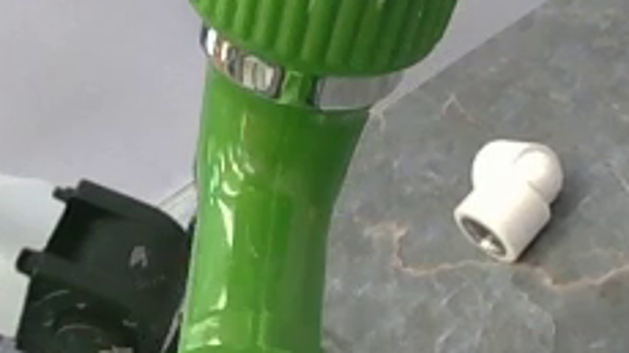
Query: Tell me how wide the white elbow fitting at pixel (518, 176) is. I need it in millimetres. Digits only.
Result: 38
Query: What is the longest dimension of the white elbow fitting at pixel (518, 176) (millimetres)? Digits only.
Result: 58
